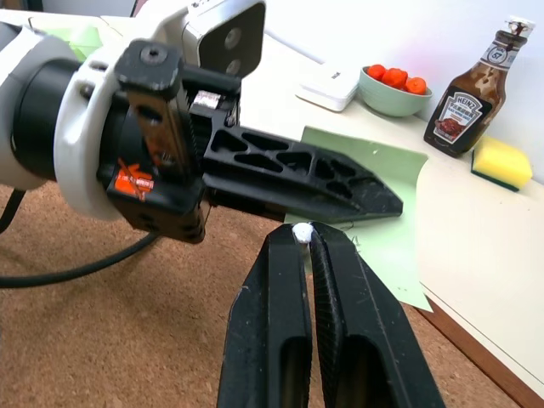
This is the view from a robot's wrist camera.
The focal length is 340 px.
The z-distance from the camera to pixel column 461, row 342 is 9 in.
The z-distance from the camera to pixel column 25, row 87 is 4 in.
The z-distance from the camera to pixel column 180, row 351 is 7 in.
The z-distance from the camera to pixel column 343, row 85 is 22 in.
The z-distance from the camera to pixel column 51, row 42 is 5 in.
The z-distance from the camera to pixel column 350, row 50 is 27 in.
